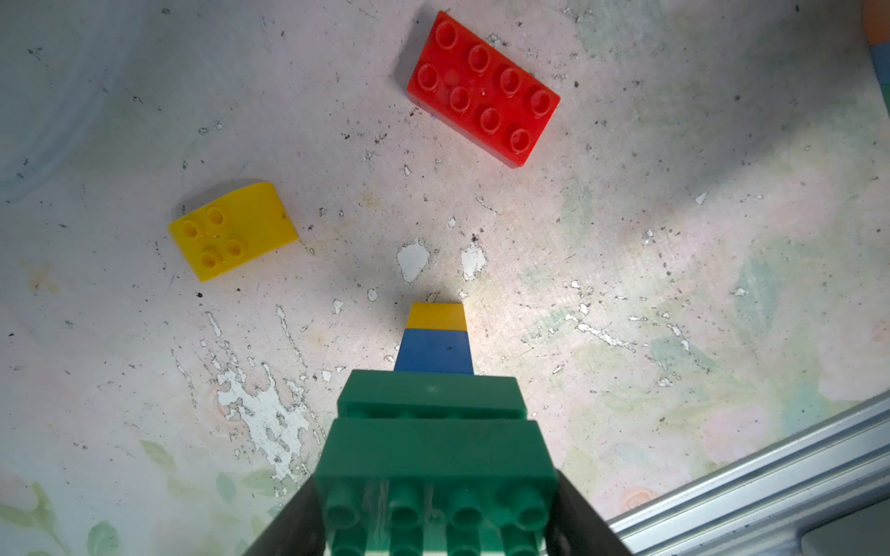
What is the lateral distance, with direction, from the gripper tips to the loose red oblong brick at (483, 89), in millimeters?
That's 22 millimeters to the right.
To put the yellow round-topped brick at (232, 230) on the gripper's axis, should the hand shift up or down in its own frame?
Move up.
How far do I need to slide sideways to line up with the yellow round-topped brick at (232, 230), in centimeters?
It's 10.5 centimeters to the left.
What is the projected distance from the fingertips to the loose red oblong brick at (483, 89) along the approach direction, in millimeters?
103 millimeters ahead.
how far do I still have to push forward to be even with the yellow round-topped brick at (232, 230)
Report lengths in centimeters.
9.7 centimeters in the pointing direction.
